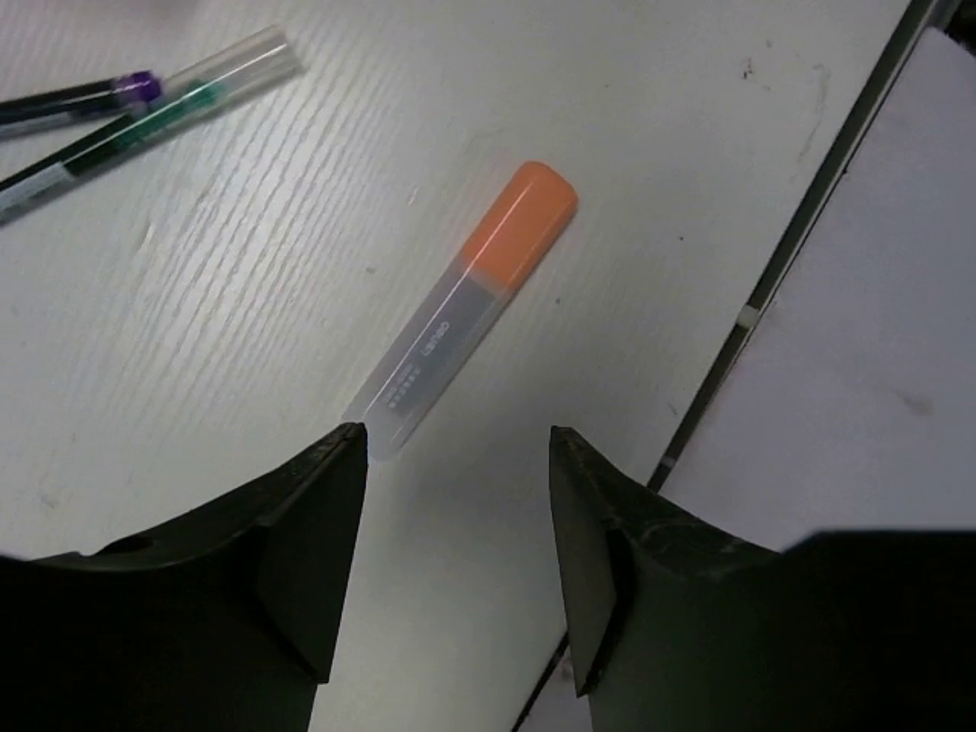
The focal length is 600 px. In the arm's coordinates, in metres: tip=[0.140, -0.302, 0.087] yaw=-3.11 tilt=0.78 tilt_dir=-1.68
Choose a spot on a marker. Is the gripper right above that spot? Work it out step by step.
Marker: at (465, 305)
Going straight down, the gripper lands at: (437, 395)
Gap right in the picture ≈ 0.009 m
Gap up in the picture ≈ 0.033 m
Picture right, in the arm's axes = (cos(yaw), sin(yaw)) = (cos(-3.11), sin(-3.11)) = (-1.000, -0.032)
Picture up, in the arm's axes = (-sin(yaw), cos(yaw)) = (0.032, -1.000)
Move = gap right · picture right + gap up · picture up = 0.009 · (-1.000, -0.032) + 0.033 · (0.032, -1.000) = (-0.008, -0.033) m
New position = tip + move = (0.140, -0.302) + (-0.008, -0.033) = (0.132, -0.335) m
Length of the move = √((-0.008)² + (-0.033)²) = 0.034 m
Lined up (within 0.02 m)? 0.034 ≥ 0.02, so no
